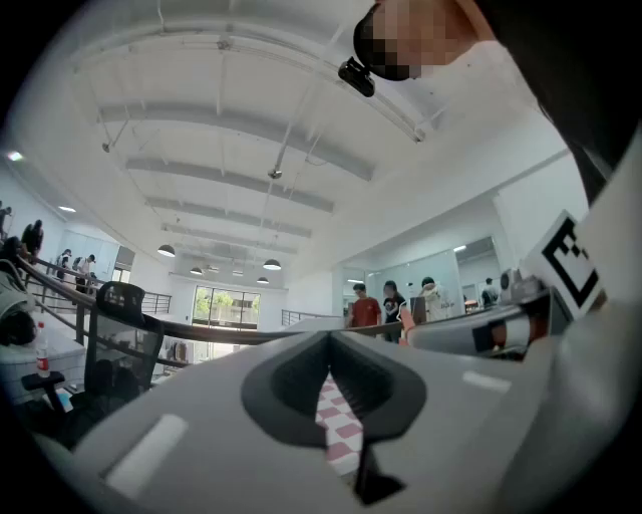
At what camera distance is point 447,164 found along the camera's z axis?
146.0cm

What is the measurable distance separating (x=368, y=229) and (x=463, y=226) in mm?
1876

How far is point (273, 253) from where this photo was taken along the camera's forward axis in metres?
5.588

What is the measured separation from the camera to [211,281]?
15.912 ft

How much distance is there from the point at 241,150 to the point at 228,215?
2.081m

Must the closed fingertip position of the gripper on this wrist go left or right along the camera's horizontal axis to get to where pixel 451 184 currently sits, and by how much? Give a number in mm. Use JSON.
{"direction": "right", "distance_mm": 1554}

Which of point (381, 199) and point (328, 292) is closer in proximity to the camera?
point (381, 199)

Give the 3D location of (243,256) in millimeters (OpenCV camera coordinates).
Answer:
(-3178, -22, 5499)

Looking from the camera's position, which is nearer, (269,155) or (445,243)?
(269,155)

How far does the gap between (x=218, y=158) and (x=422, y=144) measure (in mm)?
3634

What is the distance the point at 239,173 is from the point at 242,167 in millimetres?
203

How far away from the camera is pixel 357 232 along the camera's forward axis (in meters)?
2.984

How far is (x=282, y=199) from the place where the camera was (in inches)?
133.70

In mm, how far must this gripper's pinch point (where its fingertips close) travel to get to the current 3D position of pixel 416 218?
2262

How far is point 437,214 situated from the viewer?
5.287 feet

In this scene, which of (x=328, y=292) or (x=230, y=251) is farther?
(x=230, y=251)

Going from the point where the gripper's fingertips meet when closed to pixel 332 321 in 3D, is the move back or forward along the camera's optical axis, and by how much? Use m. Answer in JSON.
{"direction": "forward", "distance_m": 2.426}

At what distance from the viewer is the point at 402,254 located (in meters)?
3.767

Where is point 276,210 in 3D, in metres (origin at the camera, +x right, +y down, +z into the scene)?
(-1.277, -1.238, 3.809)

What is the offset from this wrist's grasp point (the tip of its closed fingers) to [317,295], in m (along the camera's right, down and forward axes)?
(-0.218, 1.073, 4.219)

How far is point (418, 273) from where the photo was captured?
3503mm

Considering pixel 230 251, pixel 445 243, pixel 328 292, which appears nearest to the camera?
pixel 445 243

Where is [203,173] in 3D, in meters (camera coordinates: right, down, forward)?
(-2.551, -1.764, 2.436)

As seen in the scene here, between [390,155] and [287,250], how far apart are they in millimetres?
4416

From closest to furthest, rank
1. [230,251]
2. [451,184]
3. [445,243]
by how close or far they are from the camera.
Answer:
[451,184], [445,243], [230,251]

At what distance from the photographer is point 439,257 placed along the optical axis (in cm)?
311.5

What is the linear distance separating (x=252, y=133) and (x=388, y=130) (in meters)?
2.048
